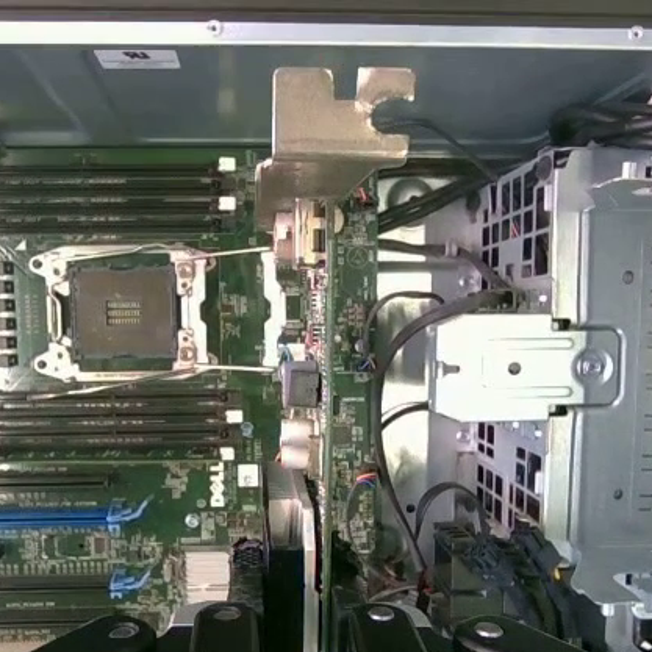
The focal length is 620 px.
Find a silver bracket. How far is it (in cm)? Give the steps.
Pixel: (329, 147)
Edge pixels: (272, 148), (407, 148)
Apparent span = 407 − 272 = 135 px
Physical span ≈ 2.5 cm
Distance from the camera = focal length × physical span ÷ apparent span = 620 × 2.5 ÷ 135 = 11.5 cm
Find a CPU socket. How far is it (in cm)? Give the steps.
Pixel: (124, 319)
Edge pixels: (48, 314), (200, 311)
Apparent span = √((200 − 48)² + (314 − 311)²) = 152 px
Physical span ≈ 8.5 cm
Distance from the camera = focal length × physical span ÷ apparent span = 620 × 8.5 ÷ 152 = 34.7 cm
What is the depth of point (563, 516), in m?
0.286
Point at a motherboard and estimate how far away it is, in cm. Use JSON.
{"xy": [97, 351], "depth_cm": 34.5}
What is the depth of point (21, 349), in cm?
34.4
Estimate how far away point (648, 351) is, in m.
0.279
